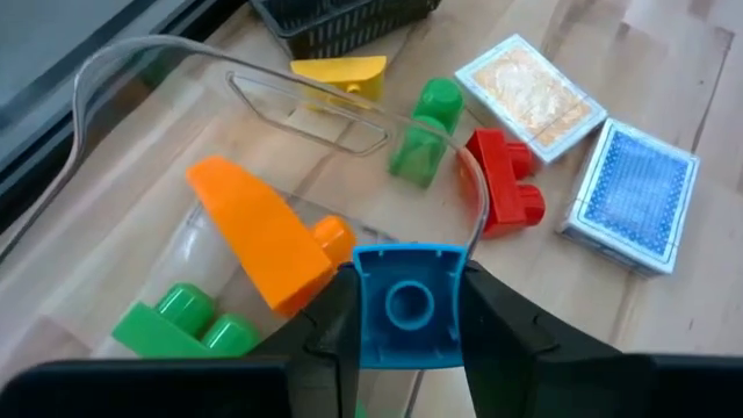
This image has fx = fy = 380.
<question>A vertical partition drawn in the image halfway between the yellow block seen at column 343, row 76 and the red block seen at column 500, row 180 splits the picture in two. Which part holds the red block seen at column 500, row 180: left or right?</question>
<answer>Right</answer>
<question>For an observer way out past the red block seen at column 500, row 180 and the small blue block seen at column 405, row 304, facing the camera, which would be the background object, the small blue block seen at column 405, row 304 or the red block seen at column 500, row 180?</question>
<answer>The small blue block</answer>
<question>To get the red block seen at column 500, row 180 out of the picture by the longest sideways route, do I slide it right or left?</question>
<answer>Left</answer>
<question>Is it true that the small blue block seen at column 405, row 304 is closer to the camera than the orange block seen at column 258, row 237?</question>
<answer>Yes</answer>
<question>To drag a selection box from the center of the yellow block seen at column 343, row 76 to the center of the orange block seen at column 258, row 237 in top-origin pixel coordinates, would the y displacement be negative or positive?</question>
<answer>Positive</answer>
<question>Would pulling the orange block seen at column 258, row 237 to the right bring it closer to the centre of the photo?</question>
<answer>Yes</answer>
